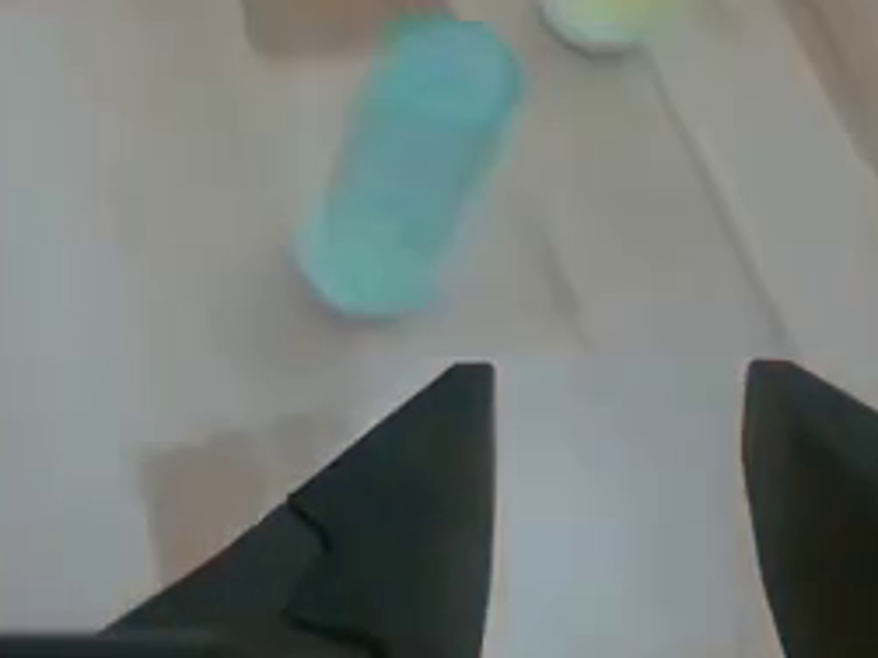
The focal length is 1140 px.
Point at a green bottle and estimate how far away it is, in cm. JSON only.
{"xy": [411, 166], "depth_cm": 17.7}
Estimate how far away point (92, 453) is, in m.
0.19
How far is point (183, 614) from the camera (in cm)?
6.0
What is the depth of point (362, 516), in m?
0.07
